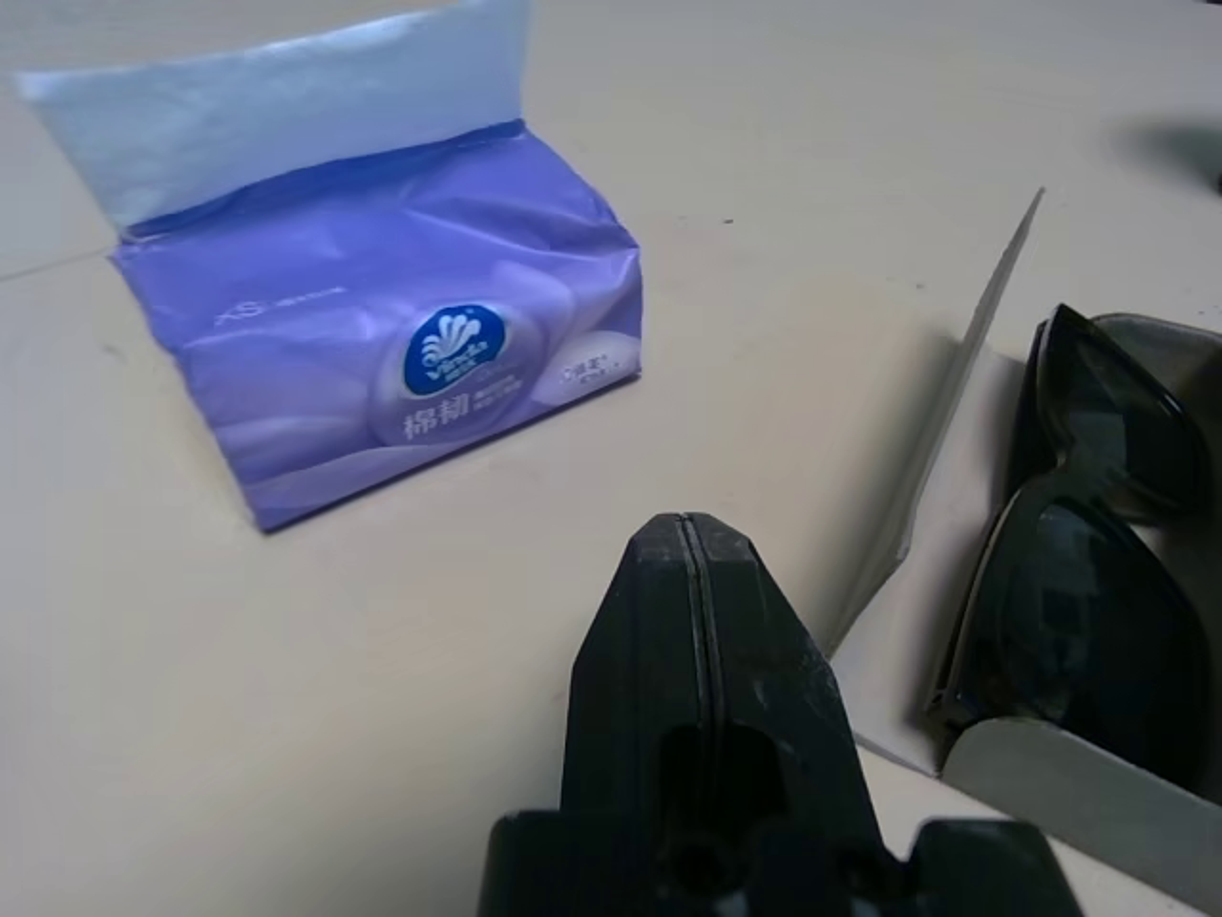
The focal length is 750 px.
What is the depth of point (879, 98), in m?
0.41
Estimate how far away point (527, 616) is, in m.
0.17
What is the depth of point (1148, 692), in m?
0.13
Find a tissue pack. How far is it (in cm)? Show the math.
Location: (382, 362)
Endpoints: (275, 43), (450, 453)
Apparent size = √((450 - 275)² + (453 - 43)²) = 446 px
True size ≈ 10.1 cm
Distance from the camera = focal length × true size / apparent size = 750 × 10.1 / 446 = 17.0 cm
